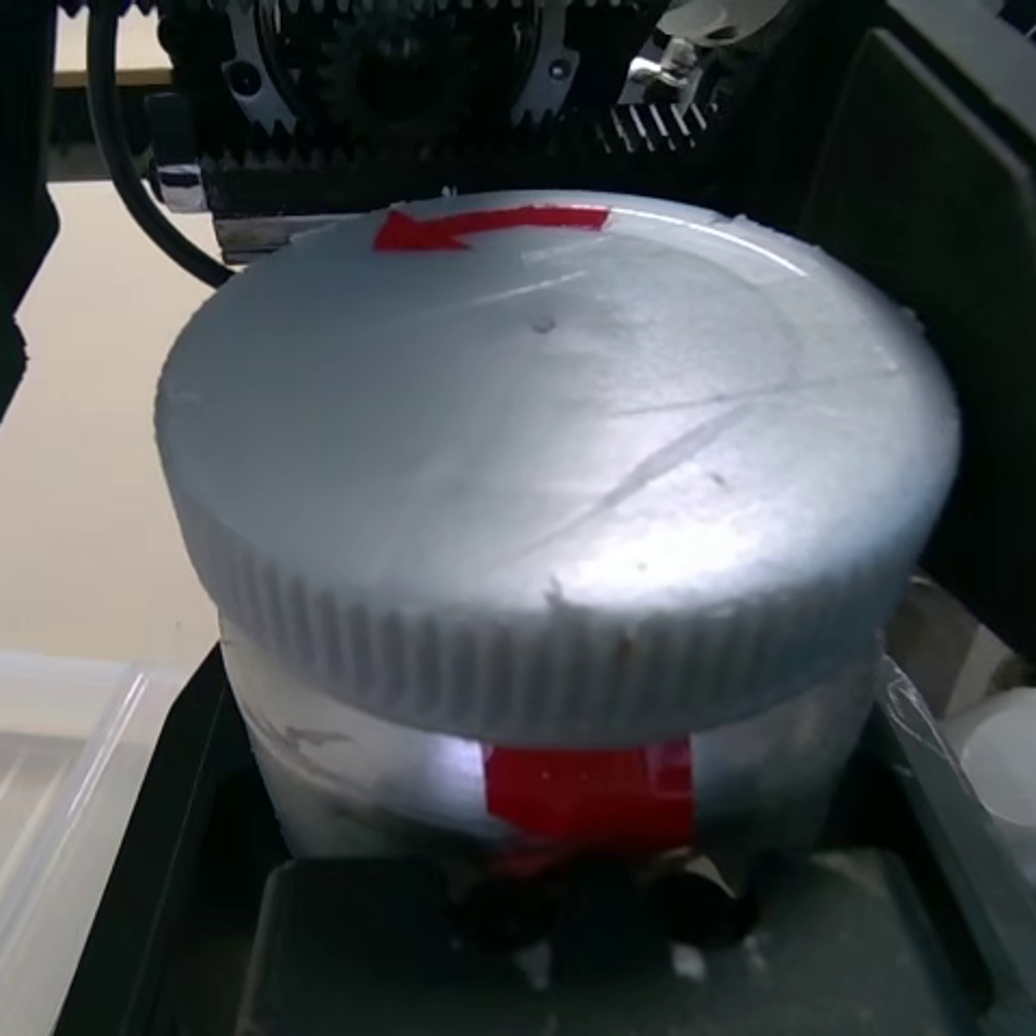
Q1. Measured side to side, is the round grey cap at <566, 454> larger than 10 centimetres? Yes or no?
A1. No.

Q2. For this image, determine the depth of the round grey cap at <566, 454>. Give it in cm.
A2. 5.7

